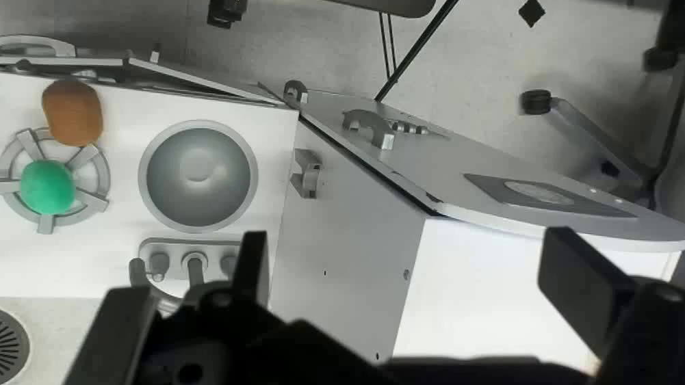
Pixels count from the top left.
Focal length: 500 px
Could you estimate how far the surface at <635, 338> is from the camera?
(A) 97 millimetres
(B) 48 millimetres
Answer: A
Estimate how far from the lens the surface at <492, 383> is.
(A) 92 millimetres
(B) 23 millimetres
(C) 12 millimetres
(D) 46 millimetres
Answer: A
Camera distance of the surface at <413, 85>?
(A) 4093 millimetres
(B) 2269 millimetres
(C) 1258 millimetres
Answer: C
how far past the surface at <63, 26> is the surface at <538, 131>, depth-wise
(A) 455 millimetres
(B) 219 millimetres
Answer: A
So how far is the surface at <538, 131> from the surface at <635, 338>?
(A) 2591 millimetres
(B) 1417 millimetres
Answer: B
